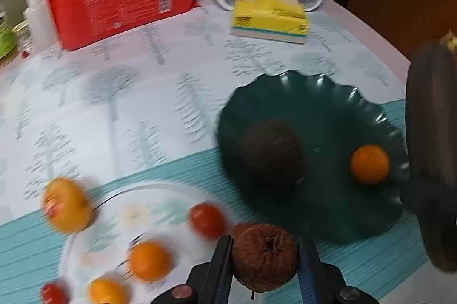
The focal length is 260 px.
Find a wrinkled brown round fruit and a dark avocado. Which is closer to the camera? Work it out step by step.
Wrinkled brown round fruit: at (264, 256), depth ≈ 10.3 cm
Dark avocado: at (273, 154), depth ≈ 23.1 cm
Compare the depths: 10.3 < 23.1
Answer: wrinkled brown round fruit
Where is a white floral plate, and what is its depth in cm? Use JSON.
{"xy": [160, 196], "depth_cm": 25.4}
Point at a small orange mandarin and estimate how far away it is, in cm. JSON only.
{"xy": [369, 164], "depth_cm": 26.9}
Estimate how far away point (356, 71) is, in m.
0.420
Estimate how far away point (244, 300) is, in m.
0.216
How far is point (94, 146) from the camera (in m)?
0.270
